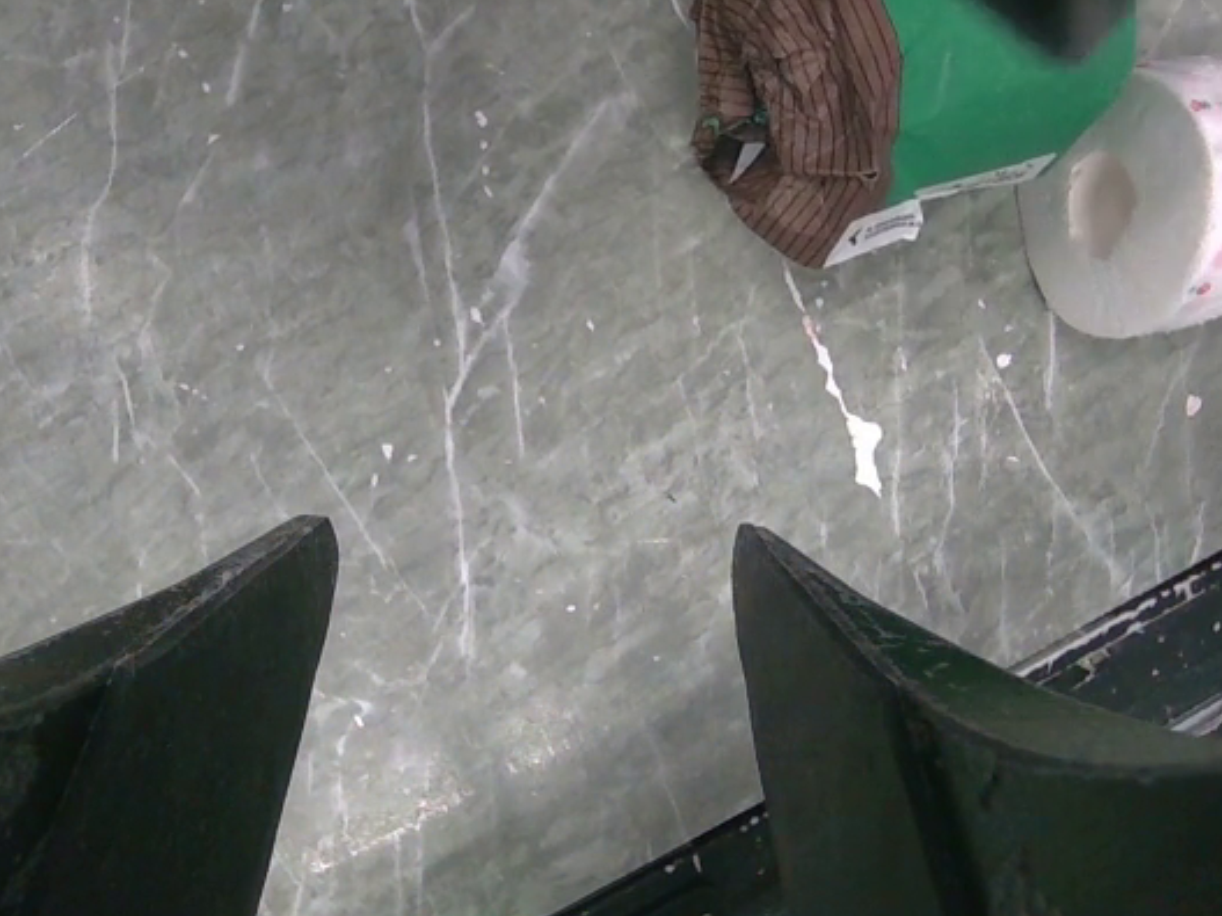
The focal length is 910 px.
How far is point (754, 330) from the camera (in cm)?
40.3
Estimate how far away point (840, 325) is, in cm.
41.1
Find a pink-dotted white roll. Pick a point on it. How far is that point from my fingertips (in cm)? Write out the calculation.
Where the fingertips would meet: pixel (575, 547), depth ≈ 14.9 cm
Pink-dotted white roll: pixel (1169, 223), depth ≈ 34.8 cm
Ahead = object depth - fingertip depth = 34.8 - 14.9 = 19.9 cm
Right of the fingertips ≈ 23.2 cm
Down from the fingertips ≈ -10.0 cm
Straight-line distance = √(ahead² + right² + down²) = √(19.9² + 23.2² + (-10.0)²) = 32.2 cm
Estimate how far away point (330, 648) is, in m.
0.37
